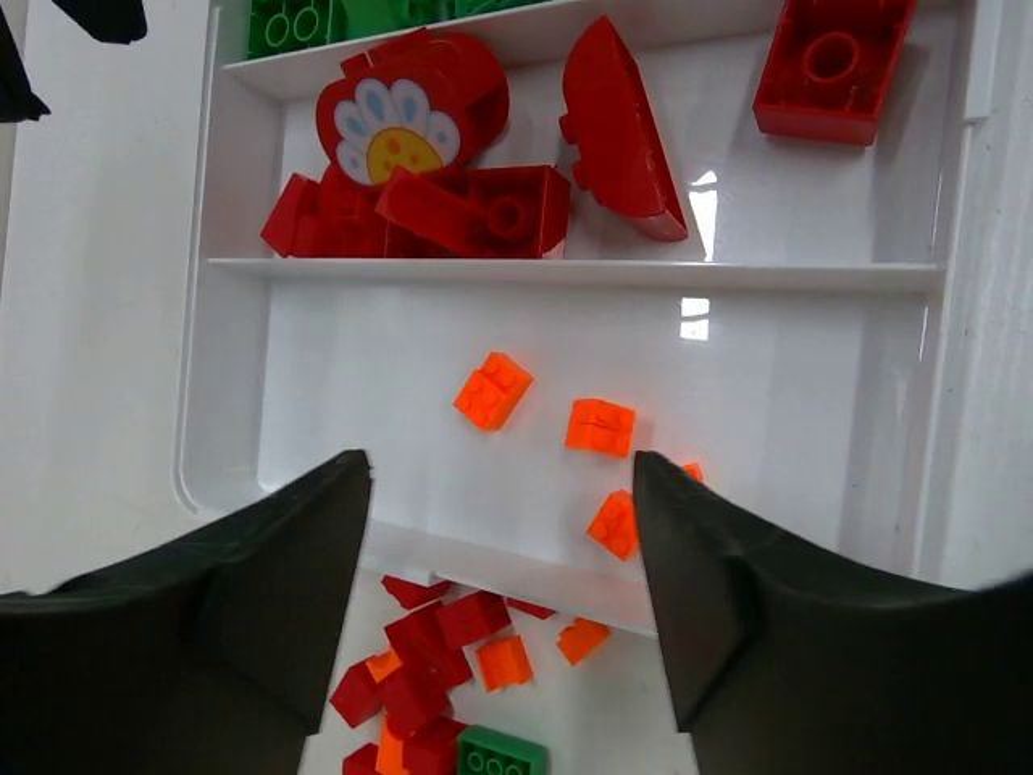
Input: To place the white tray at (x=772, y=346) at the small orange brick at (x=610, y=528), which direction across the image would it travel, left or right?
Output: left
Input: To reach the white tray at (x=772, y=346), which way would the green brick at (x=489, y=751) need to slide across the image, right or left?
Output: right
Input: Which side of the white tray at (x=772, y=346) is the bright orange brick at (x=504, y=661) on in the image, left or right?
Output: left
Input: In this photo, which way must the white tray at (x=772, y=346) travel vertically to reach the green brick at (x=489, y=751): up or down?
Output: down
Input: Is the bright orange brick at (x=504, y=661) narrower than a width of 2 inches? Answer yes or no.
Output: yes
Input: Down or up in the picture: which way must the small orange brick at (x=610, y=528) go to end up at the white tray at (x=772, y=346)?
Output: up
